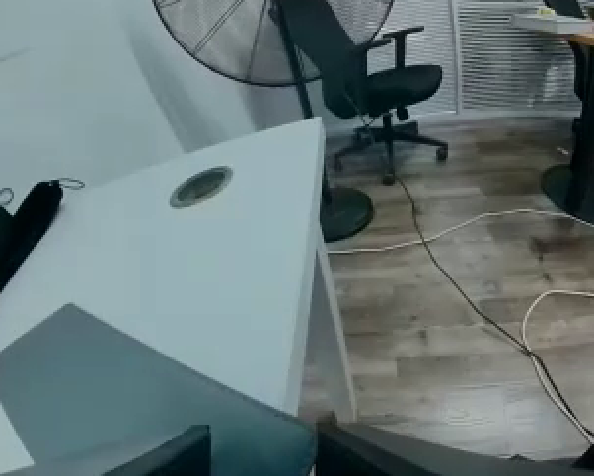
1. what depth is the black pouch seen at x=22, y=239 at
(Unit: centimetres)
31.7
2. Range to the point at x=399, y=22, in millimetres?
1604
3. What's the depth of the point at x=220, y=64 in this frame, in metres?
0.869
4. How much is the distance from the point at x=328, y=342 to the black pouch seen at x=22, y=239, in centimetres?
47.5
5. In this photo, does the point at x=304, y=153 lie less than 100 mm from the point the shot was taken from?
No
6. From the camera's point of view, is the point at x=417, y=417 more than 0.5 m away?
Yes
